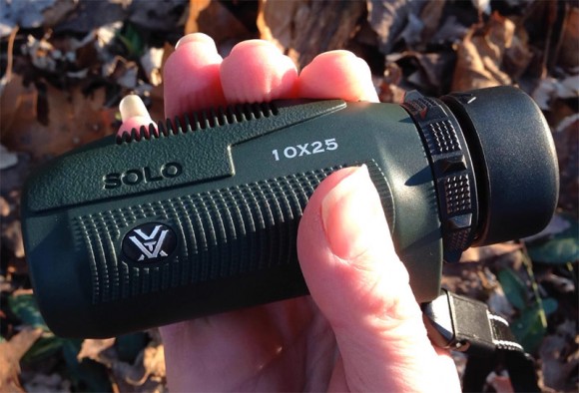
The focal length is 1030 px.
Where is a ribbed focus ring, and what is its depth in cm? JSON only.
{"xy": [448, 172], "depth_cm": 21.4}
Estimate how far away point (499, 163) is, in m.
0.21
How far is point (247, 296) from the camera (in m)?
0.22
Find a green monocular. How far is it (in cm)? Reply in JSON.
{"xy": [258, 195], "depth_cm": 20.9}
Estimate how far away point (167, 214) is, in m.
0.21
